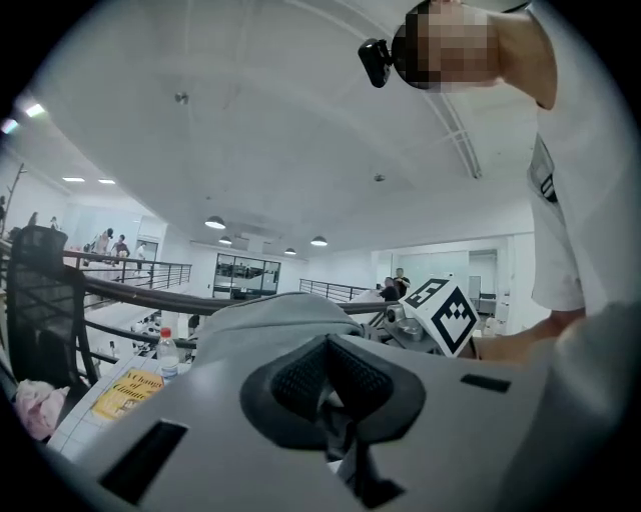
Question: Camera-to-spot at pixel (339, 153) range?
Answer: Roughly 8.7 feet.

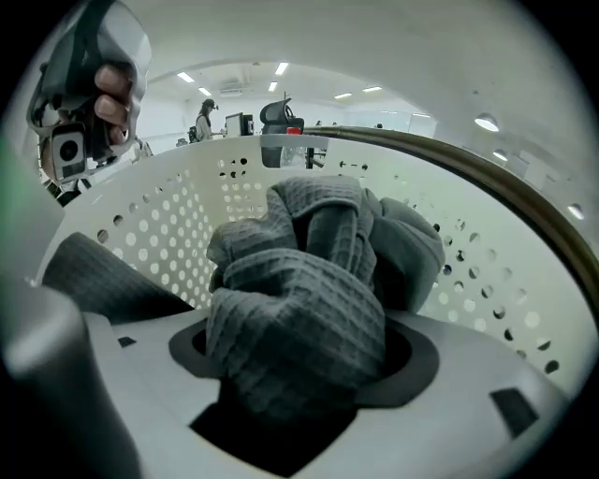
Question: Camera-to-spot at pixel (236, 127) range?
Answer: Roughly 4.7 feet.

